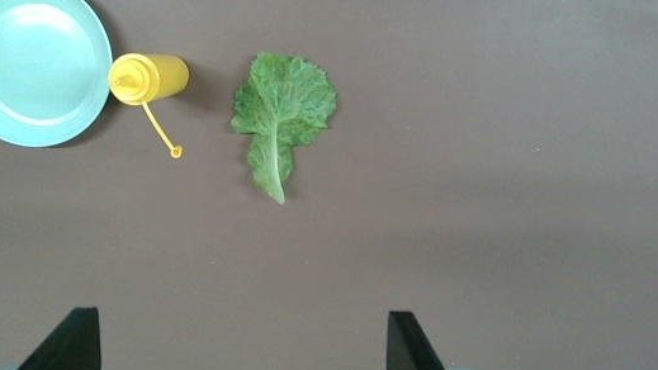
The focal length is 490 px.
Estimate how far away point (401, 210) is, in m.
0.612
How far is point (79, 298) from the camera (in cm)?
64.6
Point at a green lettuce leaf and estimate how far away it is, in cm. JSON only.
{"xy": [287, 98], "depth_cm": 57.4}
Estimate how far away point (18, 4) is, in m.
0.568
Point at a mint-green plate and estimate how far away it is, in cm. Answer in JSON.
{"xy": [25, 47], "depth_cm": 57.8}
